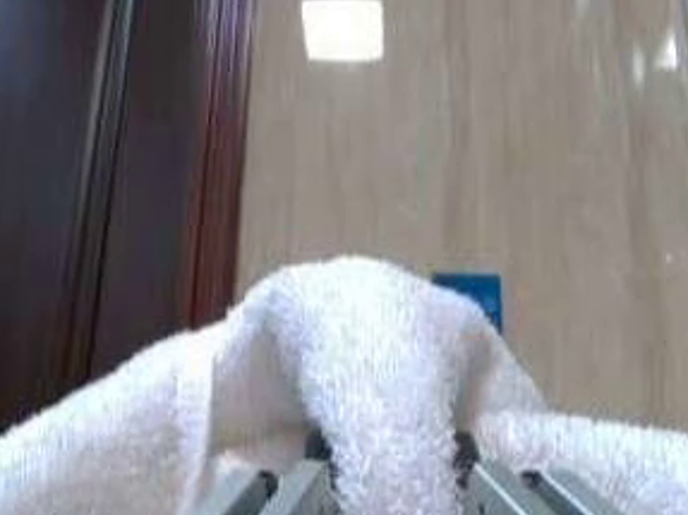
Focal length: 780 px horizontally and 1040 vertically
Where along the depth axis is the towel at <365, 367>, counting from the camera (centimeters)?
20.2 centimeters
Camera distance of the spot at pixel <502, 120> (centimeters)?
96.2 centimeters
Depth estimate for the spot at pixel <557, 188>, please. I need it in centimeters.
92.8 centimeters
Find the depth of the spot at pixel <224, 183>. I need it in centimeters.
92.1 centimeters
